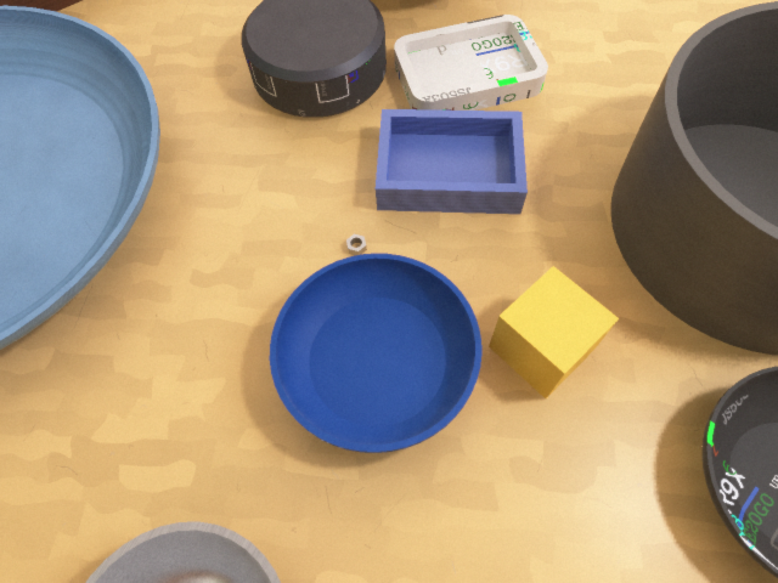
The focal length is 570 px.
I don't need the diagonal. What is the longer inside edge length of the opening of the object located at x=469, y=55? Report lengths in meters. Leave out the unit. 0.071
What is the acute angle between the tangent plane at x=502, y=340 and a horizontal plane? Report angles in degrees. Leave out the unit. 90
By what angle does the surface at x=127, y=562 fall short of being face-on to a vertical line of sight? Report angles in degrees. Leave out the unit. 70
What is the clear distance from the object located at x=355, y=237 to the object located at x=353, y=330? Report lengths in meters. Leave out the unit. 0.019
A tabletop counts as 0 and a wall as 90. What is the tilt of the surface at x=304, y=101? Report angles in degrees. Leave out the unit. 90
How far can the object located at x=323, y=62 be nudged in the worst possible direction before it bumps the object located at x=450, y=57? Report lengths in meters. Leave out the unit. 0.005
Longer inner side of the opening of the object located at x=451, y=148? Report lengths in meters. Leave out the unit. 0.067
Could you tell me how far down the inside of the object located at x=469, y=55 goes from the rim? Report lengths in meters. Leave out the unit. 0.009
